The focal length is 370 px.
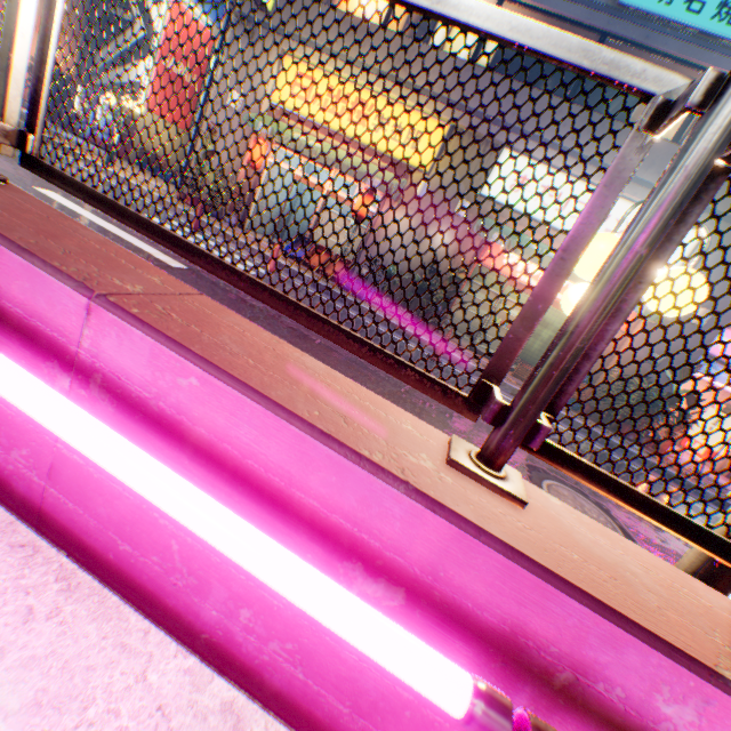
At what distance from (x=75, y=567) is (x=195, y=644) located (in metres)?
0.47

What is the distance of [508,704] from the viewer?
76 centimetres

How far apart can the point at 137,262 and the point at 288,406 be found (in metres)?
1.05

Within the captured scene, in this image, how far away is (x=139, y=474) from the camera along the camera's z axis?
88cm

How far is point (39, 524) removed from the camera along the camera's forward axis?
1.36 metres

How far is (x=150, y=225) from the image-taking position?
5.18 feet

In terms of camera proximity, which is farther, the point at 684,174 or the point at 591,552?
the point at 591,552

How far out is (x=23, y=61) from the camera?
166cm

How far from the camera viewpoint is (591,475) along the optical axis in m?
1.27

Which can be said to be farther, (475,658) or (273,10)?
(273,10)

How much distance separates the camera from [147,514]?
1.20 m

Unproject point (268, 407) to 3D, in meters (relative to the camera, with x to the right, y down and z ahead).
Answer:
(-0.26, 0.11, 1.00)

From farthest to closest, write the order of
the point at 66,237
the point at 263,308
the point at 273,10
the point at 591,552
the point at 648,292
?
the point at 273,10
the point at 263,308
the point at 648,292
the point at 66,237
the point at 591,552

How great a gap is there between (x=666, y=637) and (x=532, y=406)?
23.6 inches

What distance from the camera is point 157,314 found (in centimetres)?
116

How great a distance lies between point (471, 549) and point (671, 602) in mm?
615

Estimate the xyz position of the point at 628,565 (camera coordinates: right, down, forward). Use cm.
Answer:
(78, 59, 108)

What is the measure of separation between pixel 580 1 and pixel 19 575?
1375 centimetres

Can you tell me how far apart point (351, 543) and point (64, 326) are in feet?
3.61

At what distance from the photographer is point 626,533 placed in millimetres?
4559

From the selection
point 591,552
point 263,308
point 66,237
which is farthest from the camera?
point 263,308

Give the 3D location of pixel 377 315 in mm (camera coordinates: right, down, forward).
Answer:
(319, -1321, 9719)

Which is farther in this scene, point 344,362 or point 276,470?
point 344,362
